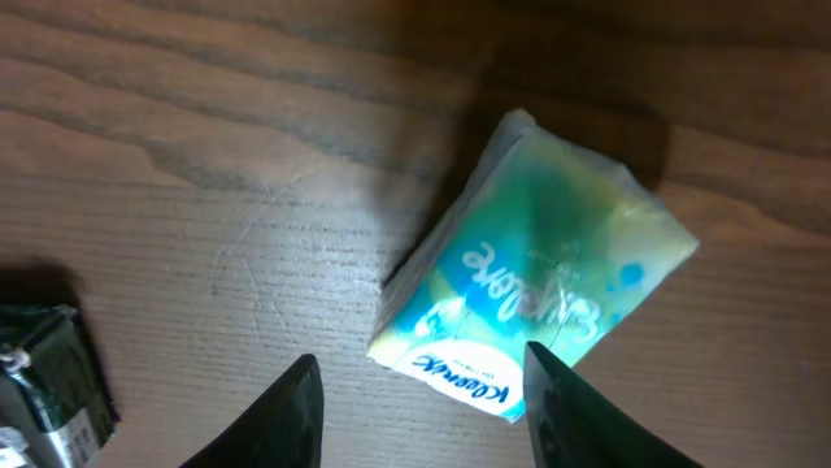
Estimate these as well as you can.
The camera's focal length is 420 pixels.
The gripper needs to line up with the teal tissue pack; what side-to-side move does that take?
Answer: 3 cm to the right, more or less.
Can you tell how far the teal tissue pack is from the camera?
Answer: About 10 cm.
